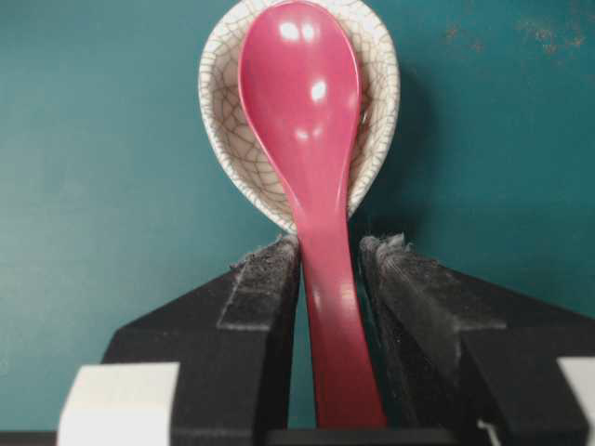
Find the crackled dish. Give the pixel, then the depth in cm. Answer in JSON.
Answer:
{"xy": [224, 111], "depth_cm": 19.0}

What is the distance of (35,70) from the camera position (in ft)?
0.76

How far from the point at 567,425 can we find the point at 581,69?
0.567 ft

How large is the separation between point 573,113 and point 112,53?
169 millimetres

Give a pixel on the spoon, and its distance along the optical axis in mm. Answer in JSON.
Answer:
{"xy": [316, 186], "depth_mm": 183}

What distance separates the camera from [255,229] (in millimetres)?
198

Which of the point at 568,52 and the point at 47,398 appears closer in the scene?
the point at 47,398

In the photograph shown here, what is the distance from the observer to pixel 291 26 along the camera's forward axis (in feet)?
0.65

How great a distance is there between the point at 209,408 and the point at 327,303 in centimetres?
9.6

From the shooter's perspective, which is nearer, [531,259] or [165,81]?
[531,259]

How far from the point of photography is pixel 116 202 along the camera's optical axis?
0.678ft

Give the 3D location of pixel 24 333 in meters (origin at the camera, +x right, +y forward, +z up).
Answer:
(-0.086, 0.192, -0.032)

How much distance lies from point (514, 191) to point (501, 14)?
0.07 m

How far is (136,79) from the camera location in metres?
0.23

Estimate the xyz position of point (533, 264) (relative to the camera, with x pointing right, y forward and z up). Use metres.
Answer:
(0.073, 0.185, -0.010)

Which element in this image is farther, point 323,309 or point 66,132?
point 66,132

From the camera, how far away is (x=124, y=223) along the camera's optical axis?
0.667 ft

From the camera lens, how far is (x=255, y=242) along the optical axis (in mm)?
196

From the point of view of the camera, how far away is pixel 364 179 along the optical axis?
0.597 ft
